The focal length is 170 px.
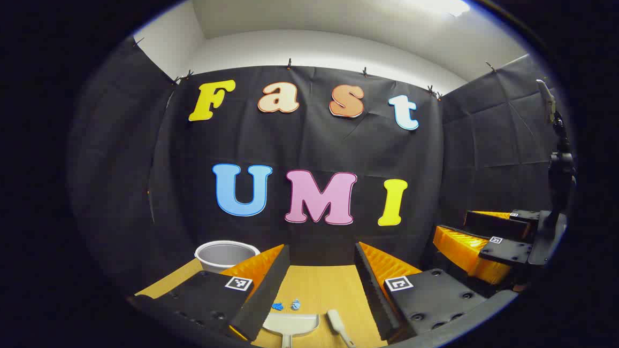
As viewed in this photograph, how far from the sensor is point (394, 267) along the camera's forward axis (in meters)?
0.08

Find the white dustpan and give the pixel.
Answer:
(290, 324)

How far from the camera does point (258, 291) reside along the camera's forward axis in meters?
0.07

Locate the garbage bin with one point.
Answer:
[226, 254]

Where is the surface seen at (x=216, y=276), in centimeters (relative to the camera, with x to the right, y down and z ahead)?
(-5.2, 6.3, 6.7)

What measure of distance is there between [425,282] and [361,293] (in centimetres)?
62.2

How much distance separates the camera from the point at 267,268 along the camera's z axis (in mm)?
93

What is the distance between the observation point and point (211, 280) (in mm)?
62

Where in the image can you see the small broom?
(341, 329)

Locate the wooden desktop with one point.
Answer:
(321,283)

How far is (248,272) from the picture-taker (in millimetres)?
85

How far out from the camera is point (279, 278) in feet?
0.35

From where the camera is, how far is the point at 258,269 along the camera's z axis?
0.09 metres

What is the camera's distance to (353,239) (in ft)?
2.39

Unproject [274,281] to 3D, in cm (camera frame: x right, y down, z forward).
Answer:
(-2.6, 8.3, 9.3)
